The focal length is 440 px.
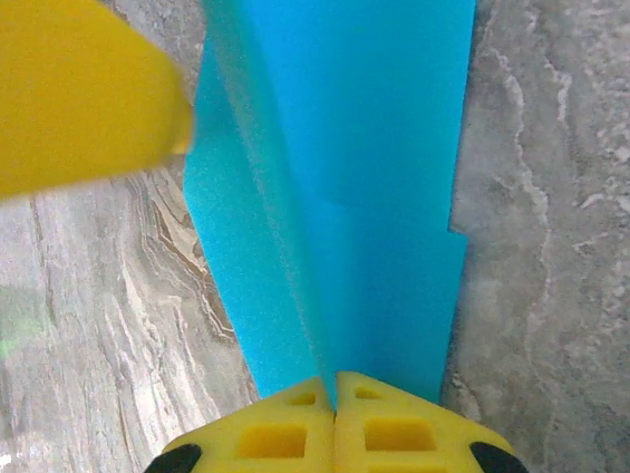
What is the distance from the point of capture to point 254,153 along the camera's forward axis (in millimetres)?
122

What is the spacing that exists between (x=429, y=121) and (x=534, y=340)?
0.04 meters

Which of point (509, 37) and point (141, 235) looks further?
point (141, 235)

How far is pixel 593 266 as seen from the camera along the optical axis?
0.07m

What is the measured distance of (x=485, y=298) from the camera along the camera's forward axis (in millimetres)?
81

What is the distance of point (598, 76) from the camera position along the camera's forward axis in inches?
2.76

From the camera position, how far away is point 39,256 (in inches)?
9.90

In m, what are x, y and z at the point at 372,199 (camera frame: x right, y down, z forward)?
(0.012, -0.008, 0.089)

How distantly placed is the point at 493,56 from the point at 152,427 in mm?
159

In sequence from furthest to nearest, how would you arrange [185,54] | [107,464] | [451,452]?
1. [107,464]
2. [185,54]
3. [451,452]

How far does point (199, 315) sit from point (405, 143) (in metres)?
0.09

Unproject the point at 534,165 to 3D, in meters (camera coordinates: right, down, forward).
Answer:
(0.039, -0.013, 0.076)

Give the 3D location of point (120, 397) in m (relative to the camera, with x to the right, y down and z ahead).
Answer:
(-0.077, 0.064, 0.176)

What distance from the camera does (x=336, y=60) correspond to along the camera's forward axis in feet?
0.30

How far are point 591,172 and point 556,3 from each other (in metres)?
0.03

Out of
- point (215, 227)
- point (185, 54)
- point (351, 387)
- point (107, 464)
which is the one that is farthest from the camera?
point (107, 464)

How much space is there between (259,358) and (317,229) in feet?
0.15

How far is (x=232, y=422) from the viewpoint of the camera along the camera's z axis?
72 mm

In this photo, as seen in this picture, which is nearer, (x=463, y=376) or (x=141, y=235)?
(x=463, y=376)

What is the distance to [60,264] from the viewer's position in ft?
0.75

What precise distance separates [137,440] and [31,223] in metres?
0.17

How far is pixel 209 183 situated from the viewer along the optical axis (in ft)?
0.45

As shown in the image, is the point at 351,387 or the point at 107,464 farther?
the point at 107,464
